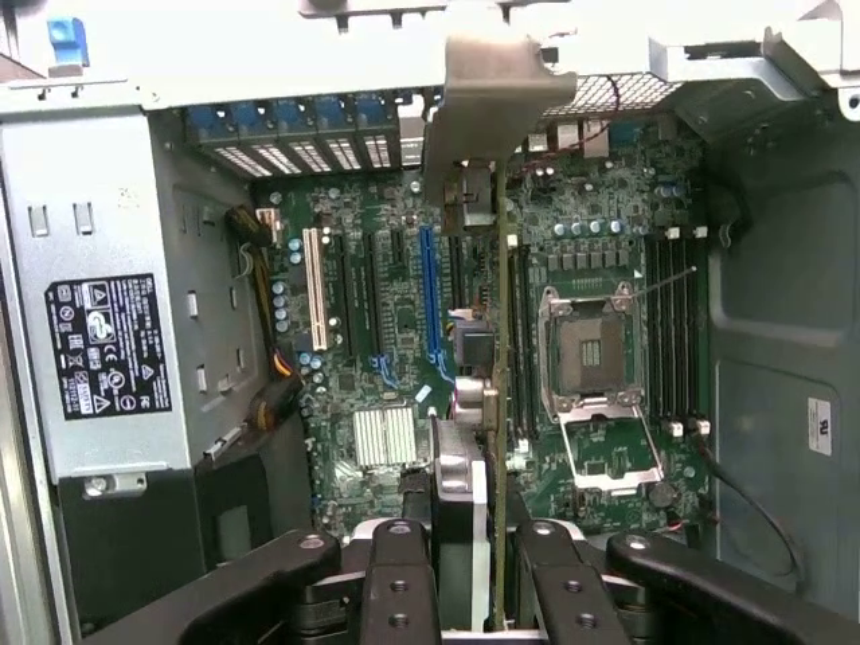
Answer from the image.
Prompt: How wide does the hand have to open to take the label at (110, 344)? A rough figure will do.
Response: 50 mm.

Prompt: Which of these two is further from the camera: the open silver processor socket at (591, 356), the label at (110, 344)?
Response: The open silver processor socket.

